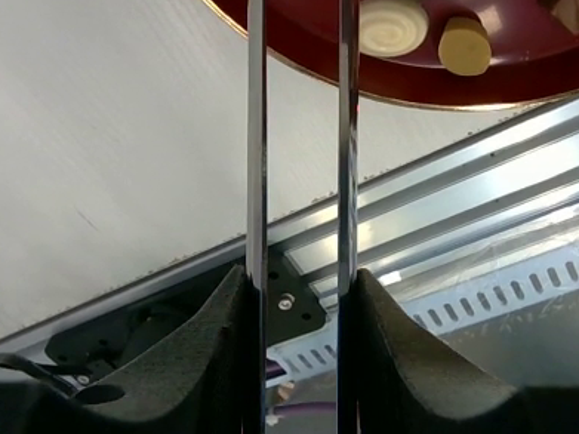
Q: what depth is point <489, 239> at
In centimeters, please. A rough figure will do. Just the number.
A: 34
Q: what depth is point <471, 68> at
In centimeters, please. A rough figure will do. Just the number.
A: 26
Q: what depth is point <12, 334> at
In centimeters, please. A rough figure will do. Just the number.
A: 43
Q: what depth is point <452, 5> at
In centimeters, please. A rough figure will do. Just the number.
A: 26
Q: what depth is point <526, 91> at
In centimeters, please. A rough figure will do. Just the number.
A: 26
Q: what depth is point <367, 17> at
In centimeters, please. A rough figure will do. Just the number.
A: 25
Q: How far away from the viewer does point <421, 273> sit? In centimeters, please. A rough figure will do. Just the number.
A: 36
